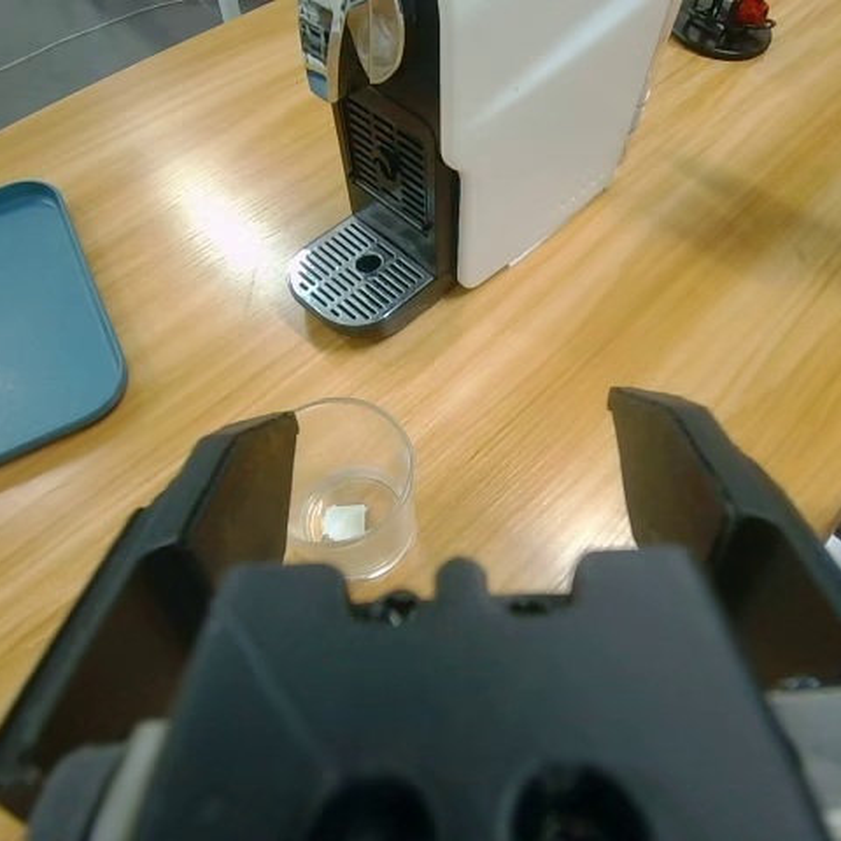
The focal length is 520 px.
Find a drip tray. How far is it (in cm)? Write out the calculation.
Location: (351, 279)
Edge pixels: (309, 245), (407, 319)
Size in the image = √((407 − 309)² + (319 − 245)²) = 123 px
Actual size ≈ 8.7 cm
Depth = focal length × actual size / size in the image = 520 × 8.7 / 123 = 36.8 cm
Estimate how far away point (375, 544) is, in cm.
26.1
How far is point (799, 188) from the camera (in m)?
0.428
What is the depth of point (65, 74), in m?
1.683
